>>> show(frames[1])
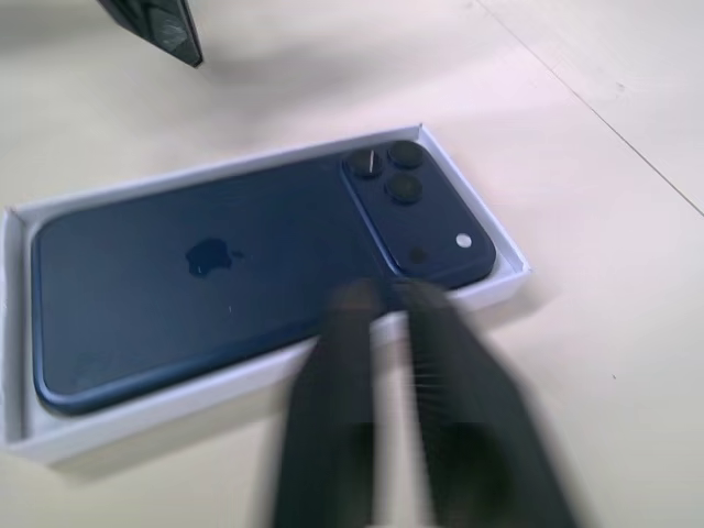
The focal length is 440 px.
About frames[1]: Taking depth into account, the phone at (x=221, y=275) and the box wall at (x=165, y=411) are 4.3cm apart.
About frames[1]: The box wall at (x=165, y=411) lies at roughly 12.4cm from the camera.
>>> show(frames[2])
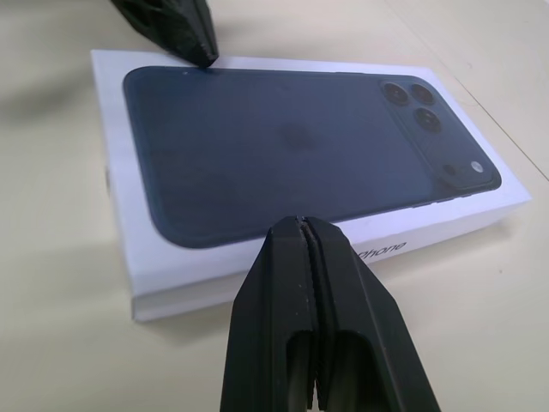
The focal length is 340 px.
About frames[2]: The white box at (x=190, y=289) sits 9.3cm from the camera.
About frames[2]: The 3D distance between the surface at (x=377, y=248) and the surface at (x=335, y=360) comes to 7.1cm.
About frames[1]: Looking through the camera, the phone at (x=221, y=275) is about 13.9cm away.
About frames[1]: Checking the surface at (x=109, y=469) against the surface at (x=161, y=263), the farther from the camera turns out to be the surface at (x=161, y=263).
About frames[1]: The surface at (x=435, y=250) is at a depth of 15.3cm.
